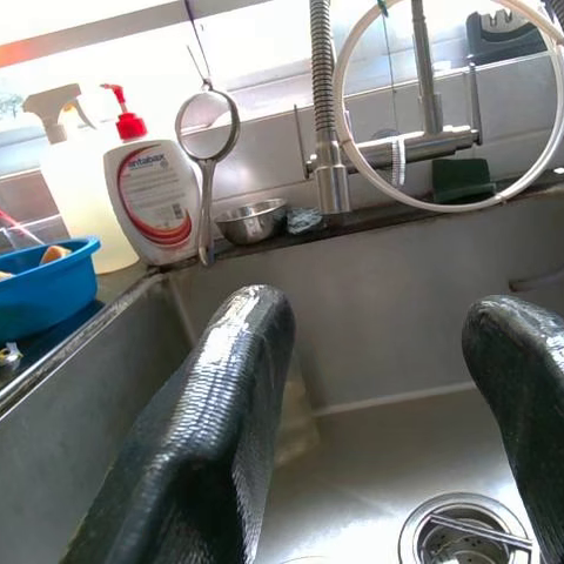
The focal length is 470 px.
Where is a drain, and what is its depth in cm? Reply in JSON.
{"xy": [467, 528], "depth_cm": 40.5}
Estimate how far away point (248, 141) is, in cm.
53.9
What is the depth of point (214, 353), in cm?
6.7
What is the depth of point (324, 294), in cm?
53.3
